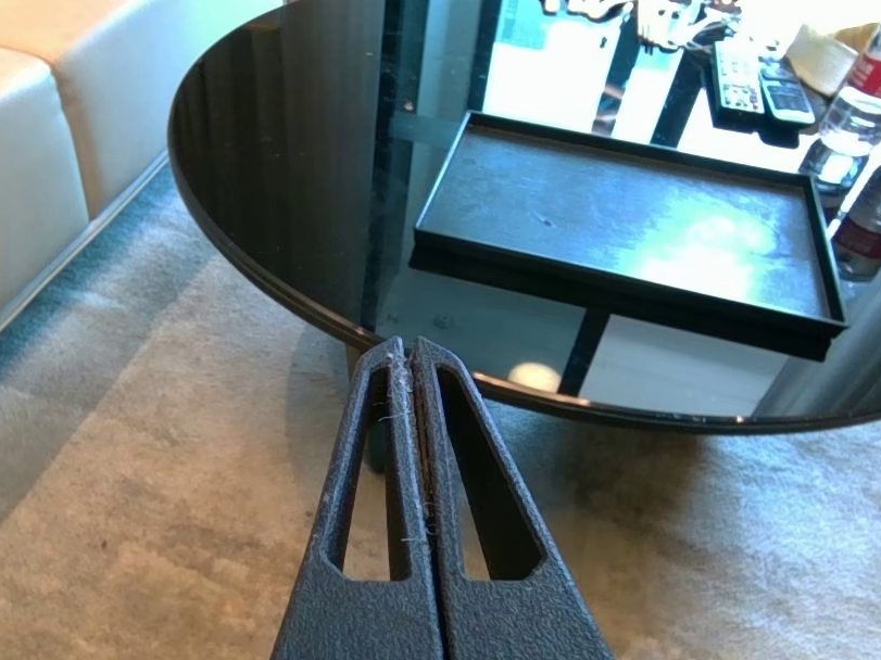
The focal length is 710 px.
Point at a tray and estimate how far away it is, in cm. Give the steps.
Pixel: (657, 235)
Opposite edges: (435, 182), (836, 273)
Apparent size = √((836 − 435)² + (273 − 182)²) = 411 px
Physical size ≈ 36.2 cm
Depth = focal length × physical size / apparent size = 710 × 36.2 / 411 = 62.5 cm
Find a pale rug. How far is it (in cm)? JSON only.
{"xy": [15, 606], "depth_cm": 85.8}
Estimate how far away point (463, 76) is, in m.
0.87
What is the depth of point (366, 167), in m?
0.71
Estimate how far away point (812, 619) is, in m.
0.88
